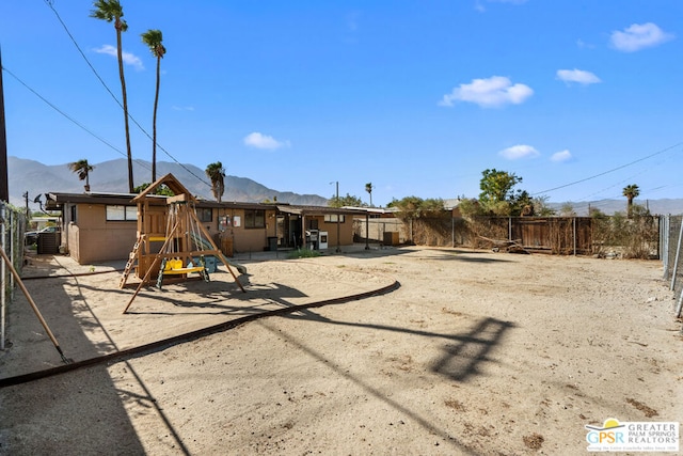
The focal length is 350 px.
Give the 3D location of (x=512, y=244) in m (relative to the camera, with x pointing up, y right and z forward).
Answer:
(-0.87, 9.36, 19.23)

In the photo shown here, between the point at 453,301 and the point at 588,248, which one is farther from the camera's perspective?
the point at 588,248

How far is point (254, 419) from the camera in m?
3.03

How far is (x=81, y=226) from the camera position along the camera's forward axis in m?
13.5

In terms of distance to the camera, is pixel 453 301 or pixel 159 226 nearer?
pixel 453 301

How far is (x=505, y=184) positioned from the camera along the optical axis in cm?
2909

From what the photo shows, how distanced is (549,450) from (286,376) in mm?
2468

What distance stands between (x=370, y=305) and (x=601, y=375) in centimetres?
388

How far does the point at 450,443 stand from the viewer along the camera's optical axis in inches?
106

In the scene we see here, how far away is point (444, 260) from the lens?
15.5 m

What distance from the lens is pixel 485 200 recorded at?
33938mm

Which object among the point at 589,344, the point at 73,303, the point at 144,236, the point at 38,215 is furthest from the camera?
the point at 38,215

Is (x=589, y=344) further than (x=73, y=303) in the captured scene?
No

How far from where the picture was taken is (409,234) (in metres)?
24.2

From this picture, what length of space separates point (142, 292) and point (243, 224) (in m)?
10.0

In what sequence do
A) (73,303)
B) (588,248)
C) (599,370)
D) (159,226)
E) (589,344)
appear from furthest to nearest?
1. (588,248)
2. (159,226)
3. (73,303)
4. (589,344)
5. (599,370)

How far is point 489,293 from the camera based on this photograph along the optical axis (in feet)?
27.3

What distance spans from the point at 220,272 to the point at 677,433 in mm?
10736

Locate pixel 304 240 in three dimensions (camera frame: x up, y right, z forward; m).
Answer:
(-0.66, -1.89, 18.03)

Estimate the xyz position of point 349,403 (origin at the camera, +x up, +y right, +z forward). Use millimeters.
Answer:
(-1641, 75, 3299)

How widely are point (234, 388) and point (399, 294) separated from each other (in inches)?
205

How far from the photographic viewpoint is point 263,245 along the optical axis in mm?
18891

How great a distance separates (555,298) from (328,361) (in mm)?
6028
